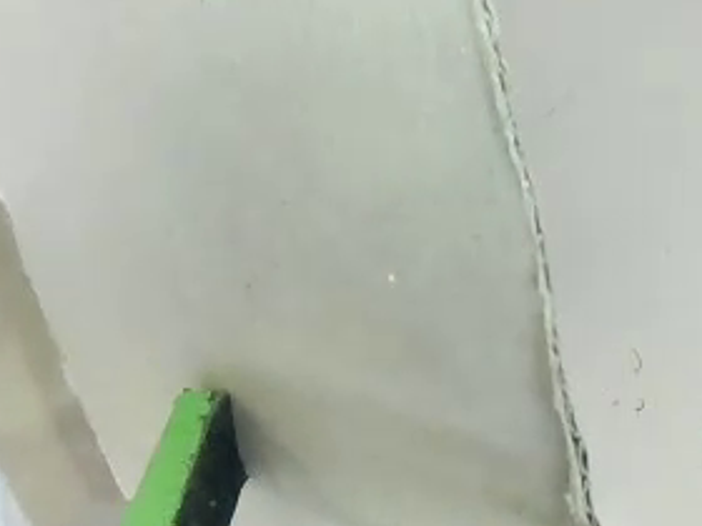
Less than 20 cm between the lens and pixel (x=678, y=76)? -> No
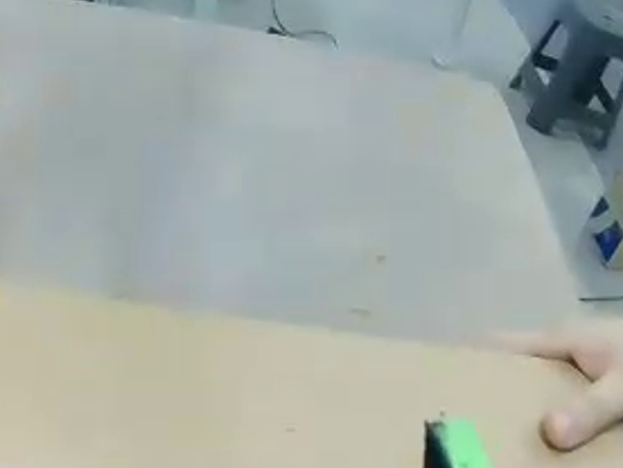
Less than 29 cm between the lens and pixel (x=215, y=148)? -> No
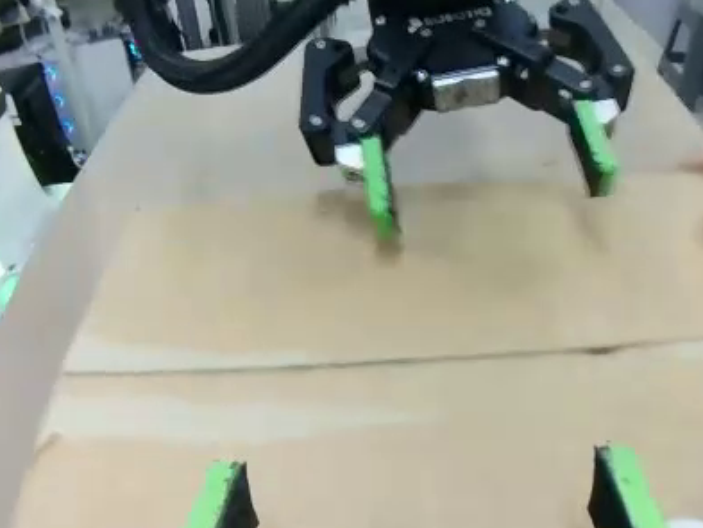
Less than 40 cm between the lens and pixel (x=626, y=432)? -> Yes
